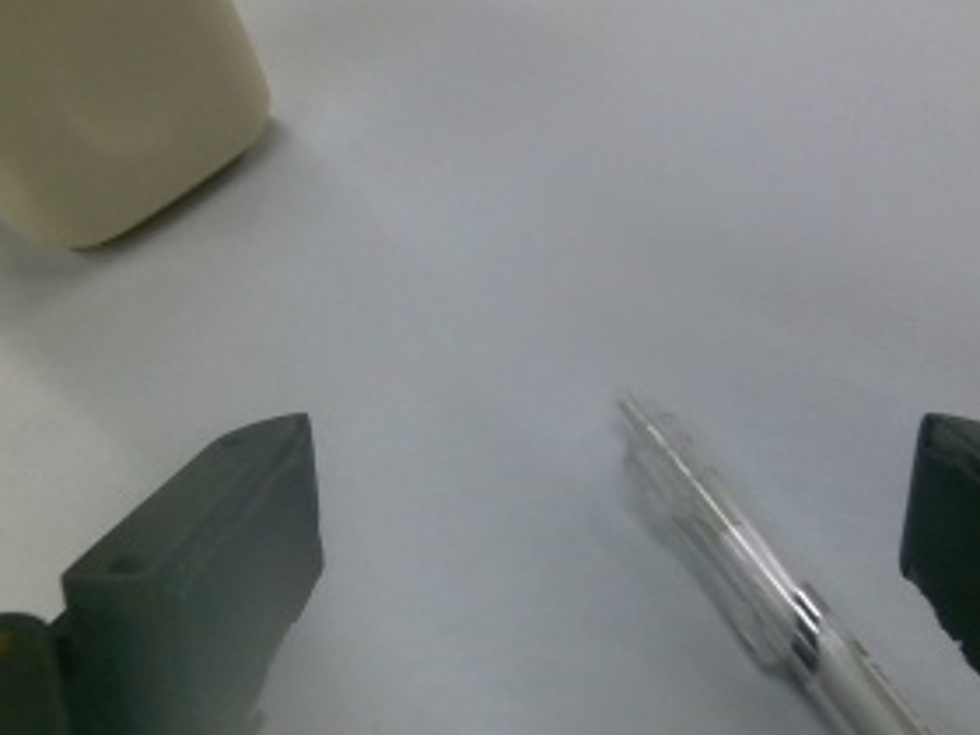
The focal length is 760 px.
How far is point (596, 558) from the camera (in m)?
0.147
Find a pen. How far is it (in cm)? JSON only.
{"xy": [799, 642], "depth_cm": 13.4}
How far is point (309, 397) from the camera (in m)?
0.176
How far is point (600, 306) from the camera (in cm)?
18.2
